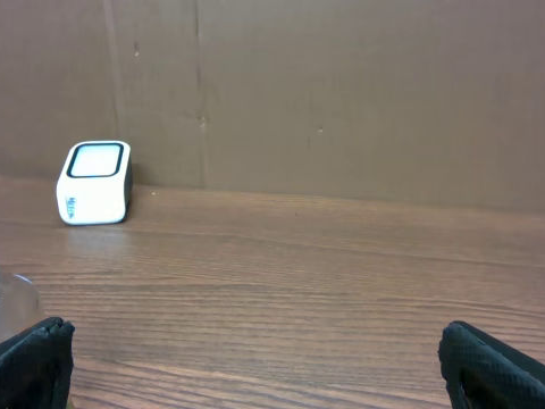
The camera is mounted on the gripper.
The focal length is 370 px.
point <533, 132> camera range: 22 in.
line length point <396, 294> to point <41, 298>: 15 in.
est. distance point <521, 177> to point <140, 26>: 25 in.
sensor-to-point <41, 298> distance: 15 in.
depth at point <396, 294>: 16 in.
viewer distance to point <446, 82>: 21 in.
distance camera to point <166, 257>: 18 in.
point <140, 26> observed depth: 22 in.
